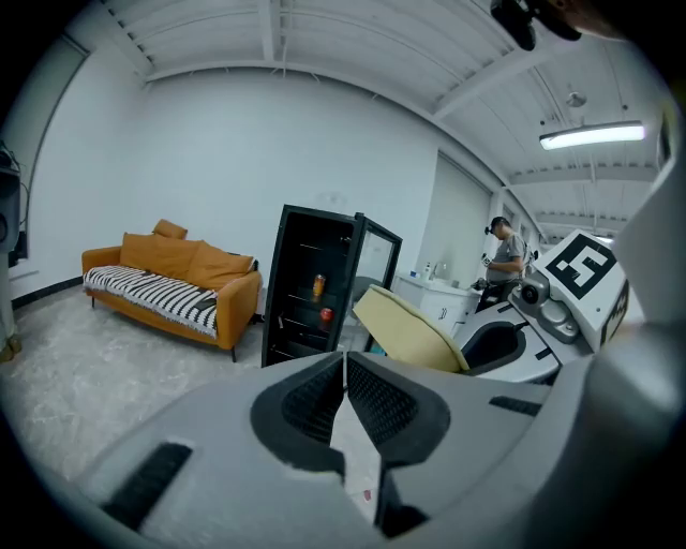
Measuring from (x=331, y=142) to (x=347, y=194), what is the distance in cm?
53.9

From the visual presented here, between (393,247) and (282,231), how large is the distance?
0.590 m

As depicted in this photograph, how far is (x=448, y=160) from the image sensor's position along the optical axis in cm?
171.2

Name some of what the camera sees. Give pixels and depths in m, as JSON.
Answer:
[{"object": "fridge", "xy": [318, 290], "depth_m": 0.946}]

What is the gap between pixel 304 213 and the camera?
0.689 metres

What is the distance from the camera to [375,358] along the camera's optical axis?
0.098 metres

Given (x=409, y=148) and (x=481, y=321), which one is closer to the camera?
(x=481, y=321)

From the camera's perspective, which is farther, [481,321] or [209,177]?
[209,177]

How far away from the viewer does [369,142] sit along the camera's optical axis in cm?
132.7

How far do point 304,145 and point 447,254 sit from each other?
2.055 metres

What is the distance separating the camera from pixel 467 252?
2040mm

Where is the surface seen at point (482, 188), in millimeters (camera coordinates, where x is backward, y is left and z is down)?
(-1983, -2286, -1426)

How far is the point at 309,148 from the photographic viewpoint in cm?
122.2

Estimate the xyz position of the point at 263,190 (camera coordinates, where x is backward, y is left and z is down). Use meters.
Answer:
(-1.227, 0.702, -0.734)

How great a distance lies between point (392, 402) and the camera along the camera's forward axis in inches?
2.39

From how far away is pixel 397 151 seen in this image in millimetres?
1416

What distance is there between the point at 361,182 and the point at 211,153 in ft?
4.838

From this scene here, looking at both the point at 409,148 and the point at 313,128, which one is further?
the point at 409,148
